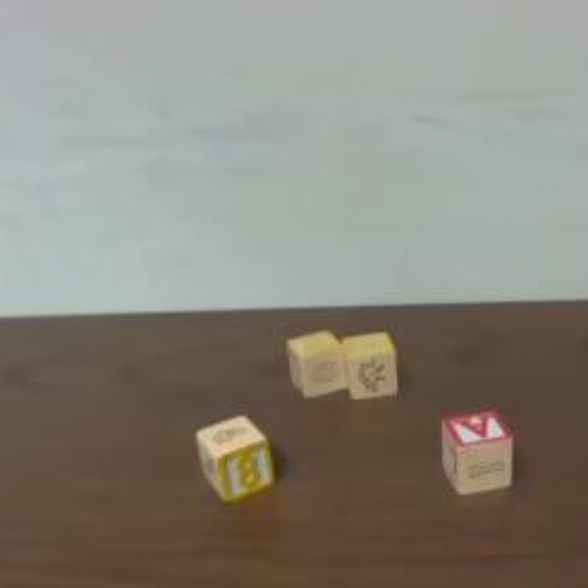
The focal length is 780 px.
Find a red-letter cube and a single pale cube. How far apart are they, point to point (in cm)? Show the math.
Red-letter cube: pixel (474, 450), depth: about 38.7 cm
Single pale cube: pixel (237, 460), depth: about 39.9 cm
Difference in the image plane: about 12.0 cm
Depth difference = 39.9 - 38.7 = 1.2 cm
Distance = sqrt(difference in the image plane^2 + depth difference^2) = sqrt(12.0^2 + 1.2^2) = 12.1 cm
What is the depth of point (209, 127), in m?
0.557
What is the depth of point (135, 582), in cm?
36.2
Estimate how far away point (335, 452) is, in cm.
43.9
